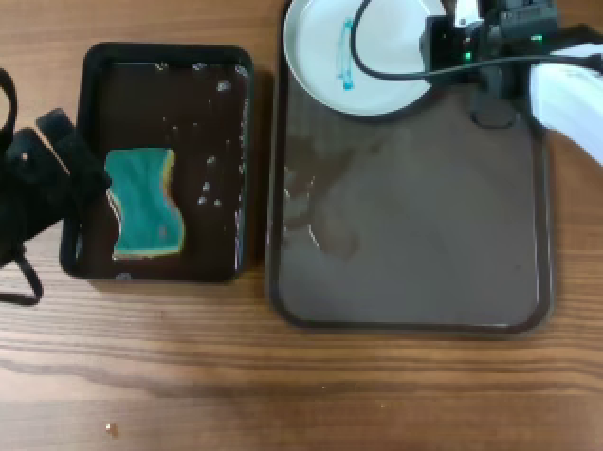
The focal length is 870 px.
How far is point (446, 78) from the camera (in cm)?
86.2
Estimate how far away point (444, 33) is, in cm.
85.0
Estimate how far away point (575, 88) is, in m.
0.626
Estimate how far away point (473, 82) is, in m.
0.871
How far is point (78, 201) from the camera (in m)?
0.594
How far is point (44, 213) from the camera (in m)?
0.594
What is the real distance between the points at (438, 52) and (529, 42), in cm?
16.6
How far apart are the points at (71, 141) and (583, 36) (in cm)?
40.2
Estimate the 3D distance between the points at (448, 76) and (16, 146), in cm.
44.4
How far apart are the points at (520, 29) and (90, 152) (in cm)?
37.5
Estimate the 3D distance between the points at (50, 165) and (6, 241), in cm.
8.0
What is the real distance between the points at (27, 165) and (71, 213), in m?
0.043
